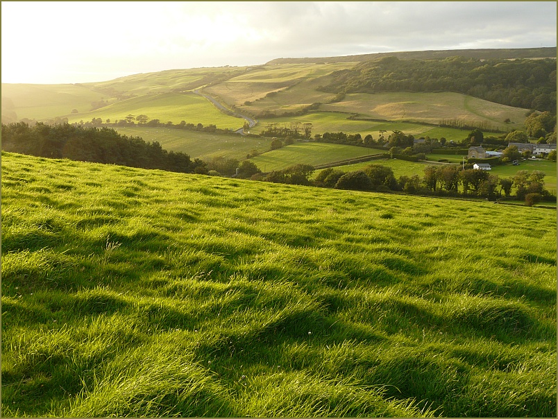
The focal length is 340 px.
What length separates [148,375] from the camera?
332cm

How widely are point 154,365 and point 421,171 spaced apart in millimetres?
75414

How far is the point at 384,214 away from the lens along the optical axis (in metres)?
14.0

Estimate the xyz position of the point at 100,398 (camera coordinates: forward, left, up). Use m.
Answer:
(3.06, 1.61, -1.71)

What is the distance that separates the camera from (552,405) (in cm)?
386

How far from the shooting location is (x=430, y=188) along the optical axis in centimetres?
6297

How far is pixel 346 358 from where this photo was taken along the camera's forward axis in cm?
406

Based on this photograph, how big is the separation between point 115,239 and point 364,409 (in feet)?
18.7

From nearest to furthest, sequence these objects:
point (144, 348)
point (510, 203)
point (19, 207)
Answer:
point (144, 348)
point (19, 207)
point (510, 203)

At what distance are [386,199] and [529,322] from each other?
1626 cm

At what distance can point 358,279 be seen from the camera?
657 cm

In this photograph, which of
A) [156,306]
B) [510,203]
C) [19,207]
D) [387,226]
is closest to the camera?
[156,306]

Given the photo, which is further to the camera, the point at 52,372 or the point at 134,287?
the point at 134,287

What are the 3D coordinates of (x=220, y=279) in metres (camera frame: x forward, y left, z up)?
(5.80, 1.01, -1.20)

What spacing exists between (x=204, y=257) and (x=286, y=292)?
2015 millimetres

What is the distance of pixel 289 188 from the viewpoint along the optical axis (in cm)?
1989

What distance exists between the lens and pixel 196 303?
4848 millimetres

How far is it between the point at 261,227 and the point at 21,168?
10301 millimetres

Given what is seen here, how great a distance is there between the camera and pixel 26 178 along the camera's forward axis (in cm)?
1112

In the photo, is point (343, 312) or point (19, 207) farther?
point (19, 207)

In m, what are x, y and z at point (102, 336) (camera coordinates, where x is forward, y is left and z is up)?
(3.93, 2.06, -1.48)

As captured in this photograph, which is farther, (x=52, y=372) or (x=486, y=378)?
(x=486, y=378)

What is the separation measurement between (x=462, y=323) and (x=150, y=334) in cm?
477
